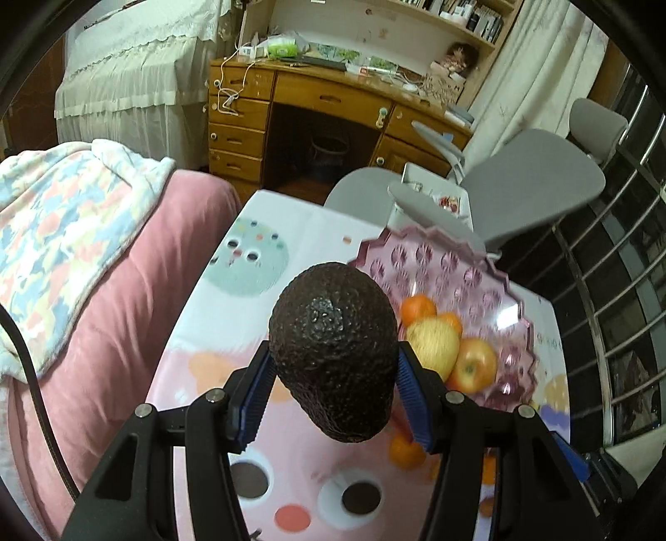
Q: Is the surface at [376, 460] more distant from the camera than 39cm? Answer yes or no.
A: No.
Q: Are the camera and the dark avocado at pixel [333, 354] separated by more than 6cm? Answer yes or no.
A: Yes.
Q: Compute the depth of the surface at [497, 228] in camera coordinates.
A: 50.7cm from the camera.
